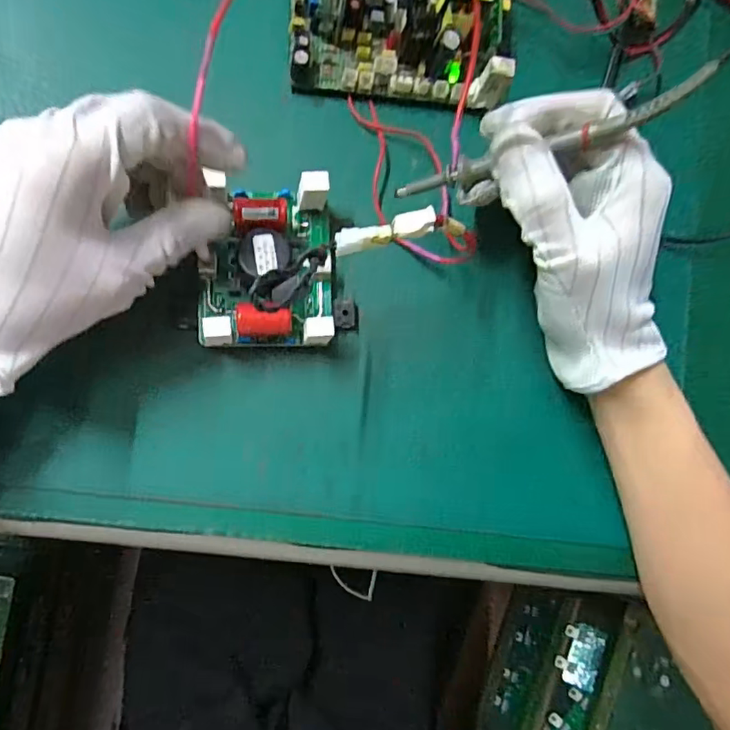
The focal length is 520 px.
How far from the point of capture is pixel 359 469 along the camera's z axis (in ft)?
0.96

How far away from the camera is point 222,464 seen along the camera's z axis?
0.27 meters

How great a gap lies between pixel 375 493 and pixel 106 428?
15.1 centimetres

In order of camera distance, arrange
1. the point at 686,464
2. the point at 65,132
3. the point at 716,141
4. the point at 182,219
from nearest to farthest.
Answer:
the point at 65,132
the point at 182,219
the point at 686,464
the point at 716,141

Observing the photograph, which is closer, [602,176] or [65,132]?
[65,132]

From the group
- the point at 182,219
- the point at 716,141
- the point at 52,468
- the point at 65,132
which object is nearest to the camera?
the point at 65,132

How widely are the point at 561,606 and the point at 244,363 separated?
747 millimetres

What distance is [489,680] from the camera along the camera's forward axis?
0.89 meters

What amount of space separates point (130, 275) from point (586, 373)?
0.23m

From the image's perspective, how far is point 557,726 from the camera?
29.62 inches

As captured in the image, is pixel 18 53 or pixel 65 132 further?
pixel 18 53

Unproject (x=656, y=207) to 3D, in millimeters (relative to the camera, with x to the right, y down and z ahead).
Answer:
(128, -68, 257)

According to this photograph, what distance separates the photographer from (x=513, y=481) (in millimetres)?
311

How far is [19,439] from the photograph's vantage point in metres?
0.25

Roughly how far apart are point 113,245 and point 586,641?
0.85 metres

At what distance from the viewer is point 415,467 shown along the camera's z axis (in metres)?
0.30

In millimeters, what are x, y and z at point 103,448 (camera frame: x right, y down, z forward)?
(-139, 45, 261)

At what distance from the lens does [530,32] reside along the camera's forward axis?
14.35 inches

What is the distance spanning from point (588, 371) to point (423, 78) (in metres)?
0.19

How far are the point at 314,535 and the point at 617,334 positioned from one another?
18.5 centimetres

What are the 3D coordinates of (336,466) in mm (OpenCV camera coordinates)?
(-17, 58, 289)

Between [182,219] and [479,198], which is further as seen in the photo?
[479,198]

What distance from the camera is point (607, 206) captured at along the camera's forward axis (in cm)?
25.8
